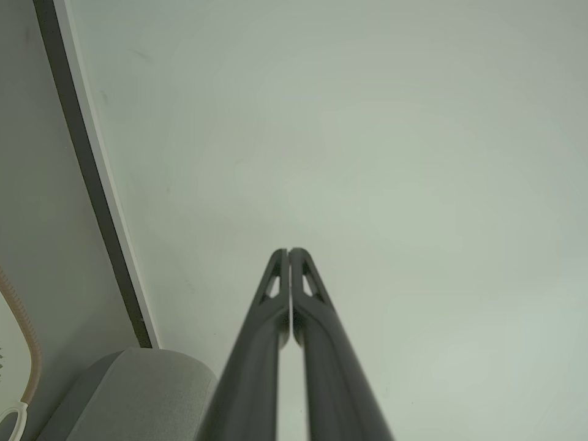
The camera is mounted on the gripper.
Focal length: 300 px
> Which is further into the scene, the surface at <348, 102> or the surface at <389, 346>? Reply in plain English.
The surface at <389, 346> lies farther out.
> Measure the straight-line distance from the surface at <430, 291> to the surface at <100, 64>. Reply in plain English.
I'd say 943 millimetres.
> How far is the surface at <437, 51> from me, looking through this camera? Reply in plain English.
Roughly 570 millimetres from the viewpoint.
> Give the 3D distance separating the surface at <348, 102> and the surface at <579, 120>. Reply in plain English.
About 478 millimetres, straight-line.
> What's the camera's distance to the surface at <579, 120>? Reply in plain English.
Around 616 millimetres.
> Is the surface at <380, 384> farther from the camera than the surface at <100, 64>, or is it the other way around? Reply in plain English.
The surface at <380, 384> lies farther out.
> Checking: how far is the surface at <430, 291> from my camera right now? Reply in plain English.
It's roughly 822 millimetres from the lens.
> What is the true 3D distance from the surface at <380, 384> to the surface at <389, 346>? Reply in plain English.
Roughly 196 millimetres.
